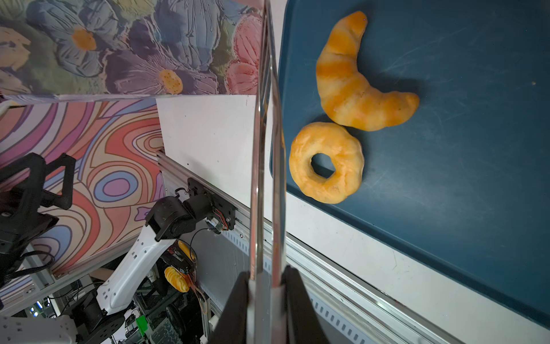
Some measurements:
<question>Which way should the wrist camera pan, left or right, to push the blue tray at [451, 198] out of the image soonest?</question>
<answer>left</answer>
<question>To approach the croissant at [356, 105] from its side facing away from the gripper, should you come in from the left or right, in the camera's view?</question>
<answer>right</answer>
